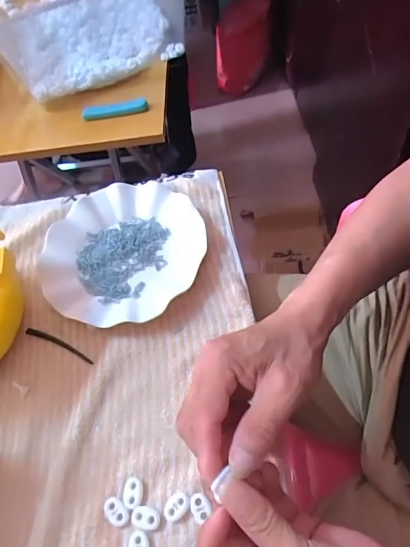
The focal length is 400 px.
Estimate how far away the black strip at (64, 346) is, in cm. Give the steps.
Edge pixels: (25, 330), (93, 361)
True span ≈ 7.7 cm
Span in the image = √((93 − 25)² + (361 − 330)²) = 75 px
Distance from the camera = focal length × true span / span in the image = 400 × 7.7 / 75 = 41.1 cm
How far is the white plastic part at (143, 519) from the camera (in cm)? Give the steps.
Edge pixels: (131, 518), (160, 518)
True span ≈ 2.3 cm
Span in the image = 160 − 131 = 29 px
Distance from the camera = focal length × true span / span in the image = 400 × 2.3 / 29 = 31.7 cm
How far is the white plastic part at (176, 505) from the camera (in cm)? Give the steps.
Edge pixels: (176, 492), (176, 521)
True span ≈ 2.3 cm
Span in the image = 521 − 492 = 29 px
Distance from the camera = focal length × true span / span in the image = 400 × 2.3 / 29 = 31.7 cm
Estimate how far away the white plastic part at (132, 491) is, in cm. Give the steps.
Edge pixels: (136, 477), (129, 510)
True span ≈ 2.7 cm
Span in the image = √((136 − 129)² + (510 − 477)²) = 34 px
Distance from the camera = focal length × true span / span in the image = 400 × 2.7 / 34 = 31.8 cm
